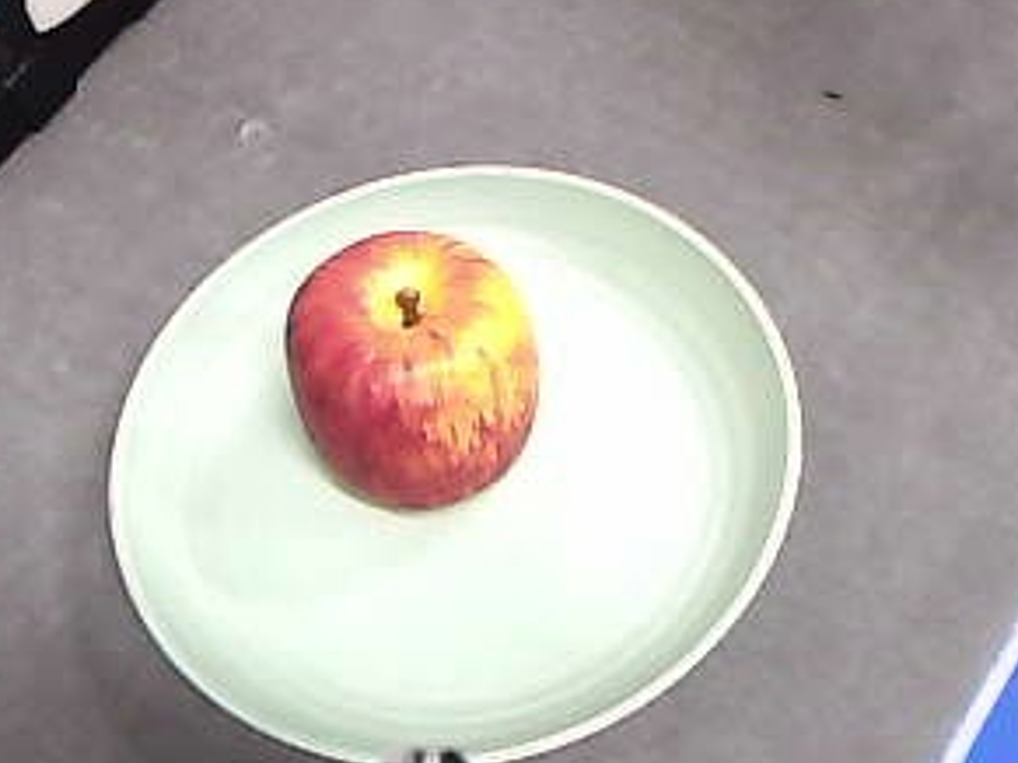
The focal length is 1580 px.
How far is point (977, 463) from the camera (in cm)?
45.4
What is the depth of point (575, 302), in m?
0.497
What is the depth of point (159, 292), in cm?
53.5
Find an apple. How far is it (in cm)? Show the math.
Pixel: (414, 369)
Endpoints: (414, 232), (414, 509)
Size in the image = 509 - 232 = 277 px
Physical size ≈ 7.9 cm
Distance from the camera = focal length × physical size / size in the image = 1580 × 7.9 / 277 = 45.1 cm
